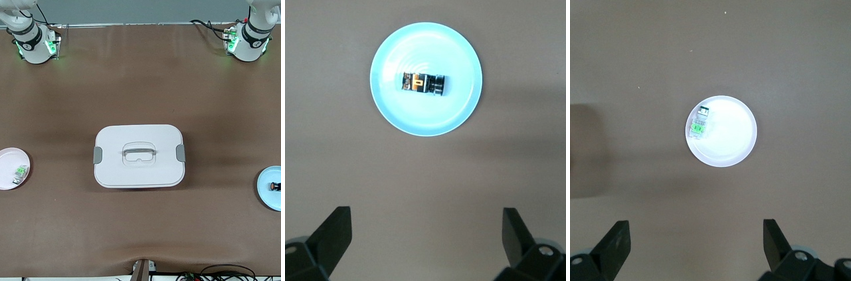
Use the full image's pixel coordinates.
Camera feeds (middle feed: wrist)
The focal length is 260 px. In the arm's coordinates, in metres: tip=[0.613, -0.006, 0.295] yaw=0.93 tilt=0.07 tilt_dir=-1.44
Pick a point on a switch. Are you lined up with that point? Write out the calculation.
Switch: at (422, 83)
Going straight down, the gripper lands at: (445, 137)
Offset right in the image ≈ -0.032 m
Offset up in the image ≈ 0.093 m
Image right, in the arm's axes = (cos(yaw), sin(yaw)) = (cos(0.93), sin(0.93)) = (0.598, 0.802)
Image up, in the arm's axes = (-sin(yaw), cos(yaw)) = (-0.802, 0.598)
Move = offset right × image right + offset up × image up = -0.032 × (0.598, 0.802) + 0.093 × (-0.802, 0.598) = (-0.094, 0.030) m
Target = tip + move = (0.613, -0.006) + (-0.094, 0.030) = (0.519, 0.024) m
Length of the move = √((-0.094)² + 0.030²) = 0.099 m
Lined up (within 0.02 m)? 0.099 ≥ 0.02, so no
